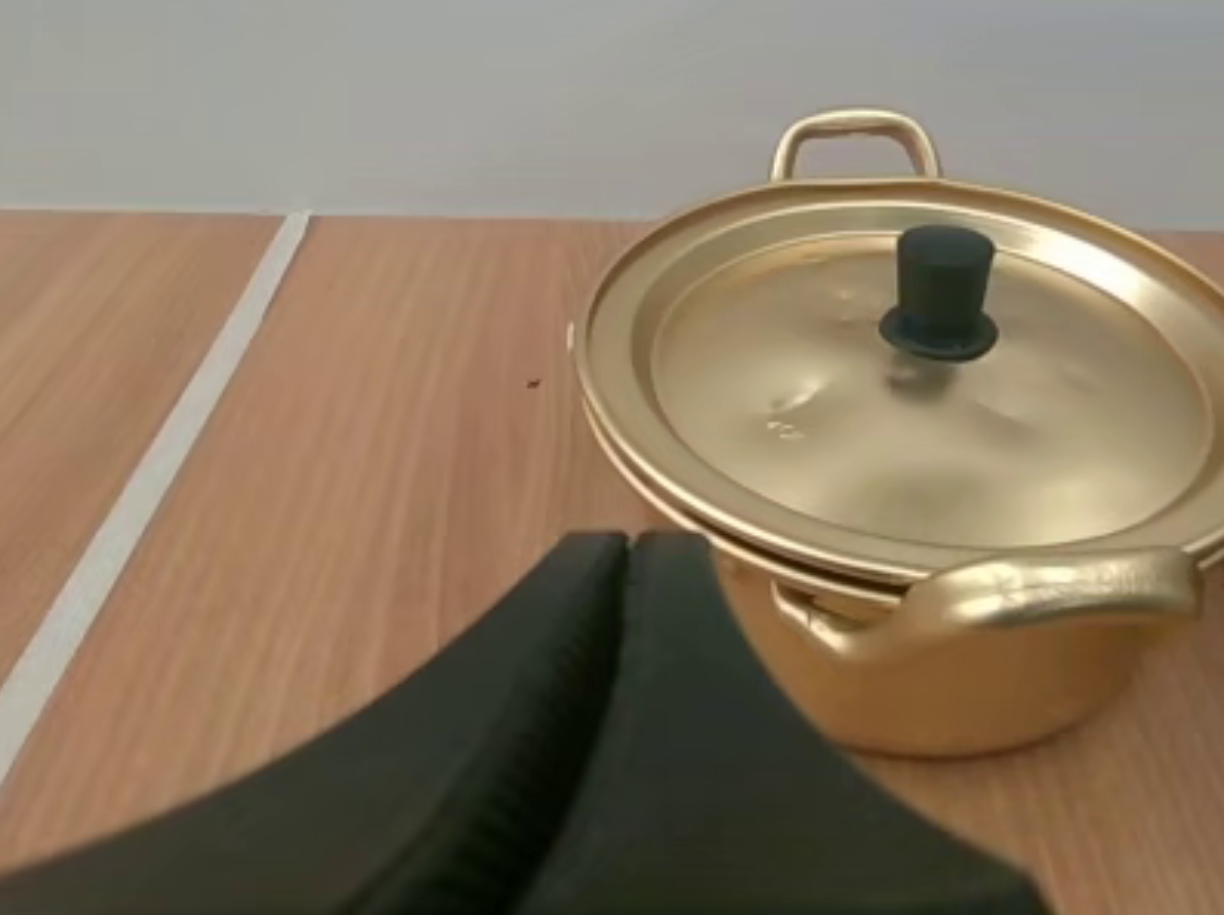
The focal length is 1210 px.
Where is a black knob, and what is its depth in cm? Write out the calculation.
Pixel: (938, 291)
Opposite edges: (938, 226), (938, 361)
Span in the image = 361 − 226 = 135 px
Actual span ≈ 3.2 cm
Depth = focal length × actual span ÷ span in the image = 1210 × 3.2 ÷ 135 = 28.7 cm
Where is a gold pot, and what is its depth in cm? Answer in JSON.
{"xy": [944, 509], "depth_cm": 23.9}
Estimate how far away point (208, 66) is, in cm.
44.9
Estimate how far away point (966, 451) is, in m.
0.252
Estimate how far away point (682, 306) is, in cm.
30.7
